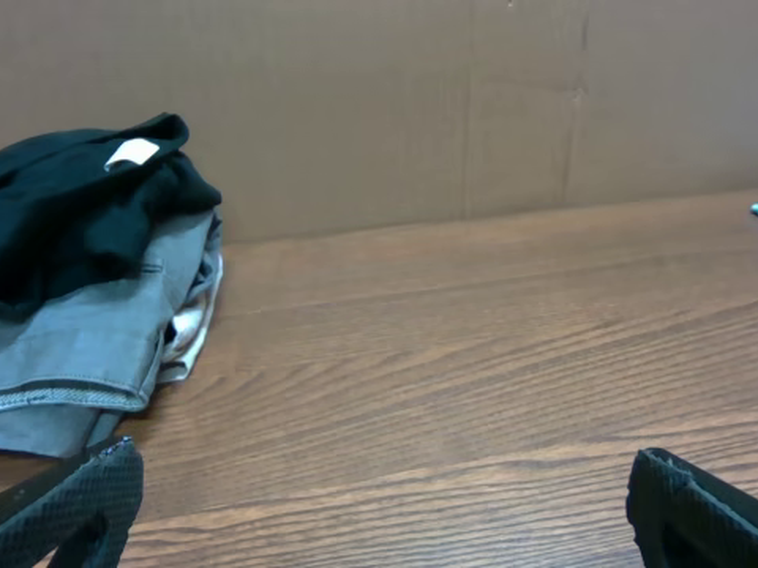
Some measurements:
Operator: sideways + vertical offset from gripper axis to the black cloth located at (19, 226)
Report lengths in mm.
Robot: 212 mm to the left / 26 mm down
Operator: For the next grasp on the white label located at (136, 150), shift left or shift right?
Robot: left
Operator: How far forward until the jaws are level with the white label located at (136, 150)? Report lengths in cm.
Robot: 29.4 cm
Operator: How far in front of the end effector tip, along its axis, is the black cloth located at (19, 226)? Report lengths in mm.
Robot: 206 mm
